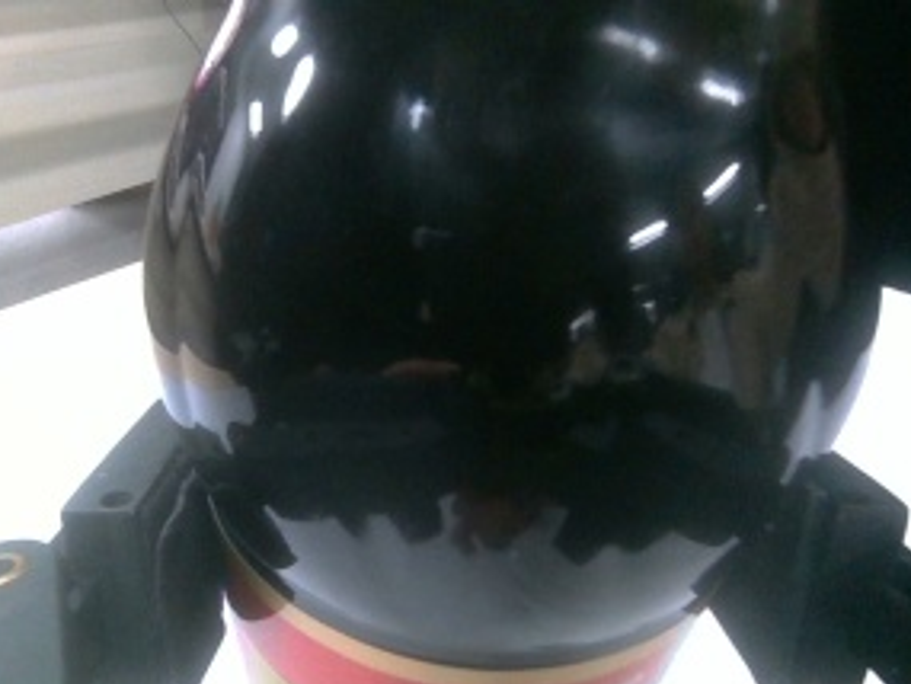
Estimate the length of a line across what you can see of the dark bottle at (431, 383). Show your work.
Actual span ≈ 6.3 cm
Edges: (164, 383), (855, 383)
Span in the image = 855 - 164 = 691 px
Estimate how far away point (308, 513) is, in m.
0.062
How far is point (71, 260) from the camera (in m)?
1.671
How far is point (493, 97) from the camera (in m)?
0.046
